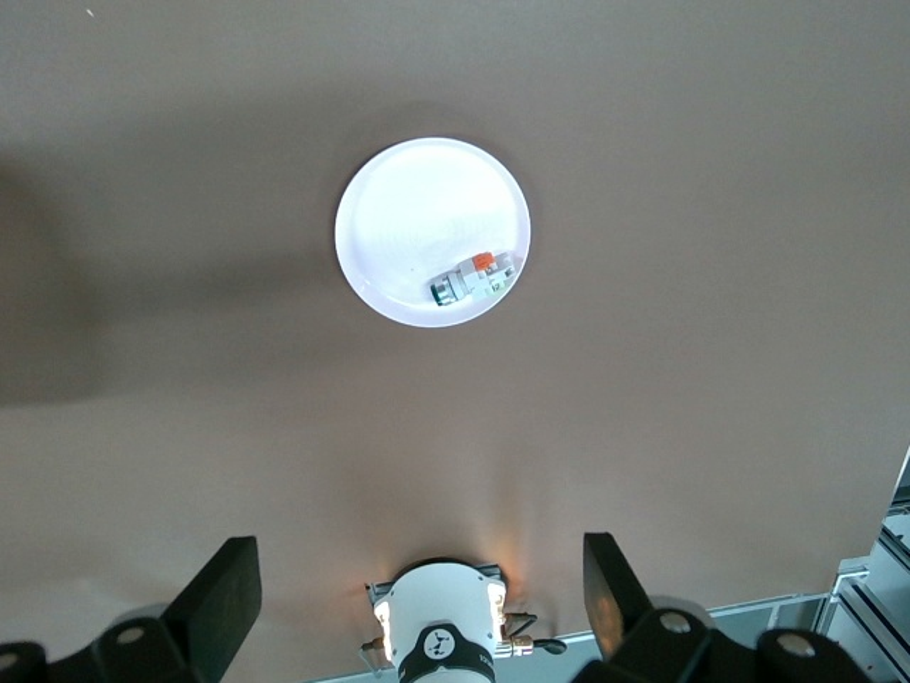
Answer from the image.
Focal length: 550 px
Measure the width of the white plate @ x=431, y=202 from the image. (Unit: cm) Maybe 18.4 cm.
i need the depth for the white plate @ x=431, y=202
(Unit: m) It's 0.517 m away.
